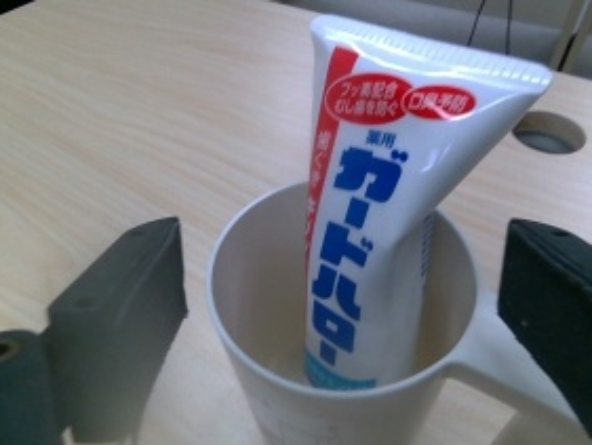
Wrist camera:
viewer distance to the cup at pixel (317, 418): 11.6cm
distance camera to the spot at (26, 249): 27.0cm
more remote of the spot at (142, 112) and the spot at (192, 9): The spot at (192, 9)
